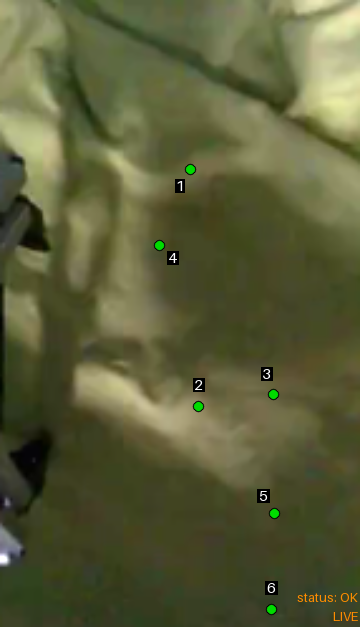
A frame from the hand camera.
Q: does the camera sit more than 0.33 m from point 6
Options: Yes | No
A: No
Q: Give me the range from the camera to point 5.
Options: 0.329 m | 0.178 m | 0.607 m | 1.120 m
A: 0.178 m
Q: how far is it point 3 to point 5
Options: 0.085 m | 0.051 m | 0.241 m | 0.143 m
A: 0.051 m
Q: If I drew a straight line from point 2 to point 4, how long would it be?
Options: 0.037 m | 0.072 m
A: 0.072 m
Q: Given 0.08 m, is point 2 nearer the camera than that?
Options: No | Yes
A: No
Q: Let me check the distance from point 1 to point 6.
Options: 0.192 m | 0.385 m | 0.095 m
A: 0.192 m
